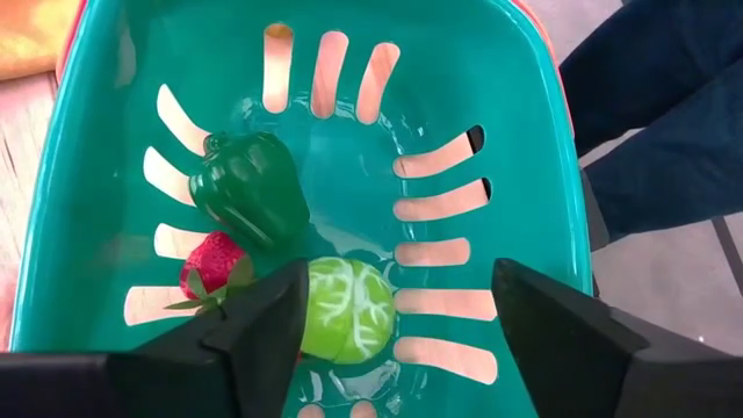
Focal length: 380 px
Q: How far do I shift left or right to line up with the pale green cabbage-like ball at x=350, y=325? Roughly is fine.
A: 20 mm left.
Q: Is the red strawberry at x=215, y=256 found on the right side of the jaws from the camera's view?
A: No.
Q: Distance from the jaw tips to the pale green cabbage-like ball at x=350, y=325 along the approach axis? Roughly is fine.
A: 26 mm.
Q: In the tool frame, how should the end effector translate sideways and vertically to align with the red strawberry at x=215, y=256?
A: 82 mm left, 21 mm down.
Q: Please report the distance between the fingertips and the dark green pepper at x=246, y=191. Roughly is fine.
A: 92 mm.
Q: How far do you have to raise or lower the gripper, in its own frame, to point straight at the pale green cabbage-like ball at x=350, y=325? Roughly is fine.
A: 37 mm down.
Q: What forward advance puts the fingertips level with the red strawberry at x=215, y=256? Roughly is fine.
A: 55 mm.
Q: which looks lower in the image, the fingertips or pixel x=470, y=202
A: The fingertips.
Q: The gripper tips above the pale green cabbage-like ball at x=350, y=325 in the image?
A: Yes.
